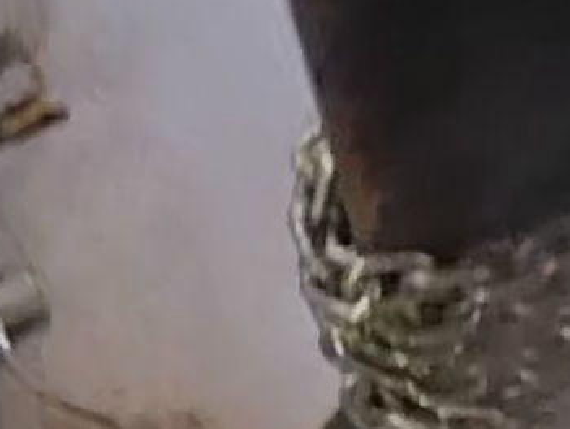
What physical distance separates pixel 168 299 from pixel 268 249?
143 millimetres

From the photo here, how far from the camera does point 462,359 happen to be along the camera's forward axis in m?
0.673

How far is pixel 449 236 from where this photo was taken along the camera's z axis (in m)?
0.609

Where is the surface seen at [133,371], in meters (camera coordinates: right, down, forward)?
(-0.170, 0.177, 1.423)

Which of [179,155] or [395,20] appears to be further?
[179,155]

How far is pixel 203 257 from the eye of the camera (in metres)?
1.552

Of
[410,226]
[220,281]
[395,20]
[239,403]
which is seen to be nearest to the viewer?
[395,20]

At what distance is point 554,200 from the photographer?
2.009 feet

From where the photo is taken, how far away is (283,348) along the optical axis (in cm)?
145.9

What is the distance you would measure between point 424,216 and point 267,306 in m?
0.927

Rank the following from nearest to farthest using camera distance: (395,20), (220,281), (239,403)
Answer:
(395,20) → (239,403) → (220,281)

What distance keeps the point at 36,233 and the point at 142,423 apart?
0.300 metres

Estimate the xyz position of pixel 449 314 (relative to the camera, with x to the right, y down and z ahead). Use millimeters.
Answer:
(80, 49, 630)

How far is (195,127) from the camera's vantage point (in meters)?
1.633

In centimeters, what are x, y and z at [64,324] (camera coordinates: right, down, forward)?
(-25.7, 12.7, 147.0)

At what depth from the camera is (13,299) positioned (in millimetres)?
1451

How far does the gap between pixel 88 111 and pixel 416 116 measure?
3.616ft

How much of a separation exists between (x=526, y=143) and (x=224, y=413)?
33.52 inches

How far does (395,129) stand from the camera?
54.4 centimetres

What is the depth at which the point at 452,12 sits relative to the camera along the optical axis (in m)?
0.501

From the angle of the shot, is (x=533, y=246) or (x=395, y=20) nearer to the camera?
(x=395, y=20)

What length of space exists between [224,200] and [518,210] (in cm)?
100.8

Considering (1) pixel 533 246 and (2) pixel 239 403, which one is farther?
(2) pixel 239 403
